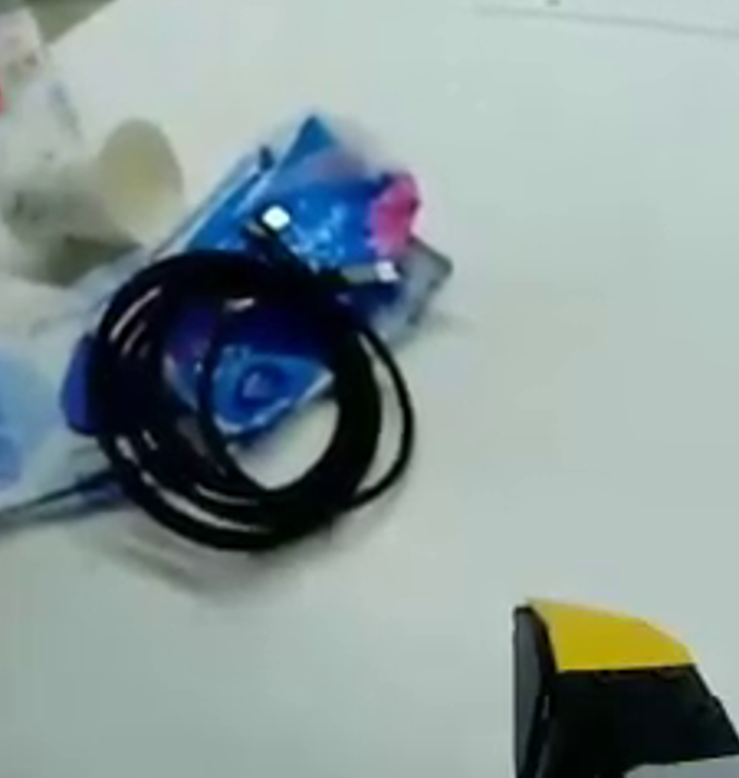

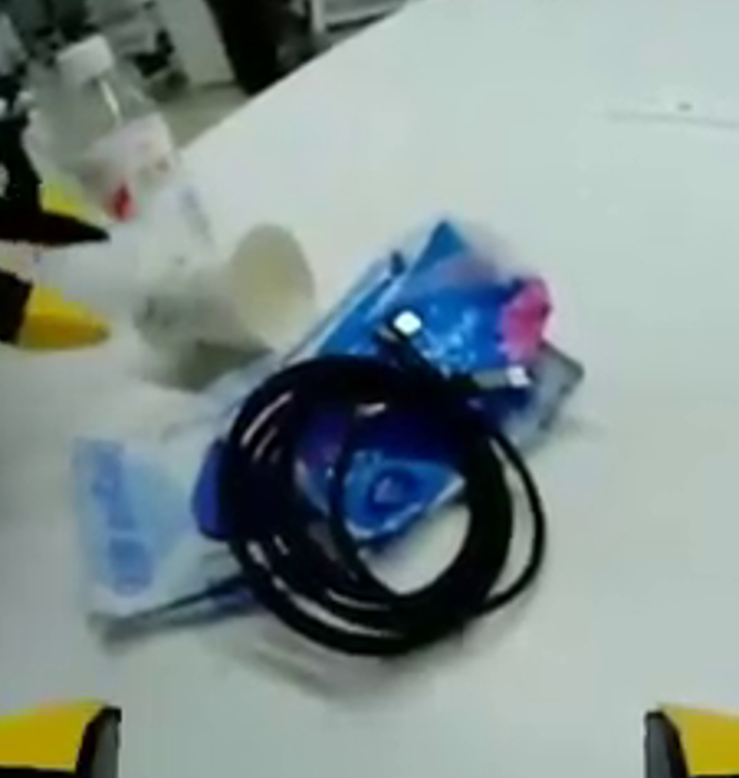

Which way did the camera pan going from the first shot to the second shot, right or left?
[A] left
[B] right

[A]

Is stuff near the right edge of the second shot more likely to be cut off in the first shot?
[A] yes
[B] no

[B]

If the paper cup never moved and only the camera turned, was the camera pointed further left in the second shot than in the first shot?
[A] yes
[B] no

[A]

